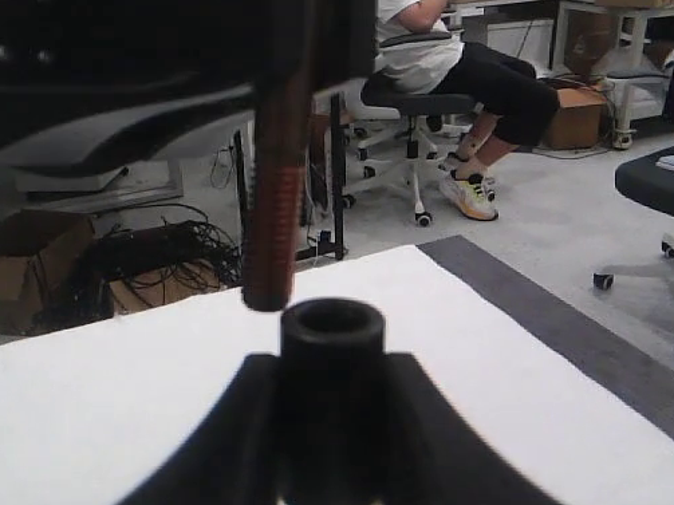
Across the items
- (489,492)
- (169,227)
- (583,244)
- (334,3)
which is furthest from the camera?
(583,244)

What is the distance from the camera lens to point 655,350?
1.824 metres

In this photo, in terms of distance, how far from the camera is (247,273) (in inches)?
4.71

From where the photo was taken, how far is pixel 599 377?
0.604 m

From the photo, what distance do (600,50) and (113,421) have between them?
137.73 inches

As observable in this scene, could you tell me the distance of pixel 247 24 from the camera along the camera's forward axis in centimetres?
10.3

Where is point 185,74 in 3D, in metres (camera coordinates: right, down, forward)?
(-0.026, -0.031, 0.113)

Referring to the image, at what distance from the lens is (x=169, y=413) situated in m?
0.572

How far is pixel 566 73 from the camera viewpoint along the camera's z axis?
11.359ft

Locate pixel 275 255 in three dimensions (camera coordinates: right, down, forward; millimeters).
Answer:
(-11, 0, 117)

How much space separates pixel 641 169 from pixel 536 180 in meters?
1.099

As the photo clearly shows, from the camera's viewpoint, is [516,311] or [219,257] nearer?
[516,311]

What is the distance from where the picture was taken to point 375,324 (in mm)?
110

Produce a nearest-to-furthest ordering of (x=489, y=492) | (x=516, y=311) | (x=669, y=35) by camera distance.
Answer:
(x=489, y=492) < (x=516, y=311) < (x=669, y=35)

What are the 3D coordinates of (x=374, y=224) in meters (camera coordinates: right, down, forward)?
(0.150, -0.113, 2.613)

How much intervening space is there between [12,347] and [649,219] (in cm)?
243.3

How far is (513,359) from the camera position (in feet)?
2.053

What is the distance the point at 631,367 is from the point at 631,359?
0.042 ft

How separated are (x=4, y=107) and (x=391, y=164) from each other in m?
2.839

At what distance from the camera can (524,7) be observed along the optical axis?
340.3cm

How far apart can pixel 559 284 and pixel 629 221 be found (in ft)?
1.967

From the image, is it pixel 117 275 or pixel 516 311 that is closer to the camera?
pixel 516 311
